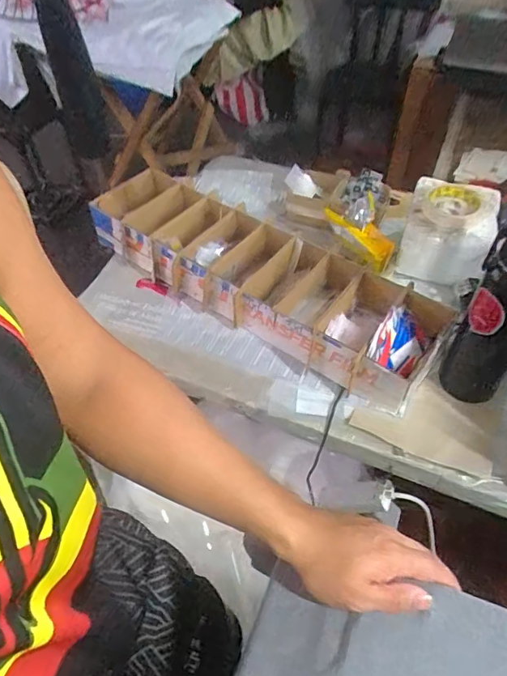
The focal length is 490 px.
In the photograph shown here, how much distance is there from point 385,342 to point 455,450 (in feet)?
0.548

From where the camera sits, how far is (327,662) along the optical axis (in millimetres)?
367

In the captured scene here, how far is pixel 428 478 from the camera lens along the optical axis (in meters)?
0.622

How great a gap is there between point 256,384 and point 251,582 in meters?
0.576

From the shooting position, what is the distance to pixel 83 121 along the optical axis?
117.8 centimetres

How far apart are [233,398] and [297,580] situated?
0.314 meters

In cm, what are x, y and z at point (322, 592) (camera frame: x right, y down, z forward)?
(5.5, 20.1, 38.1)

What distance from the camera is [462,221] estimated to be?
0.747 m

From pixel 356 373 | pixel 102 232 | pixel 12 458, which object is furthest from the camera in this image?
pixel 102 232

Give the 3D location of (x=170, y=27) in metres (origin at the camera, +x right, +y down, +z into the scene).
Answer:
(-0.256, -0.956, 1.505)

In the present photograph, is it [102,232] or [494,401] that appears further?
[102,232]

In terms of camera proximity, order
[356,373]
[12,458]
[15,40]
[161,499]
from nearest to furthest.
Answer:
[12,458] < [356,373] < [161,499] < [15,40]

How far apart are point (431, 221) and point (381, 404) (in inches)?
12.30

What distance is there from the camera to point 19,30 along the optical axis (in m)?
1.479

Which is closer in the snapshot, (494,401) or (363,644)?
(363,644)

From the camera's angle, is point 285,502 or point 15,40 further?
point 15,40

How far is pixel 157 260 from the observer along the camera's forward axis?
0.818 m

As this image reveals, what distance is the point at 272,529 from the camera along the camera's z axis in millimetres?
393

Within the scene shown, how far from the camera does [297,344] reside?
712 mm

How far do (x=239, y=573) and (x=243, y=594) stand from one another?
43 mm

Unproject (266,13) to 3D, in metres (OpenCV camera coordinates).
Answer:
(0.067, -1.614, 2.423)

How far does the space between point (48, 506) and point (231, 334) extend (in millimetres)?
553

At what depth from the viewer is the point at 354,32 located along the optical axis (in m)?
2.300
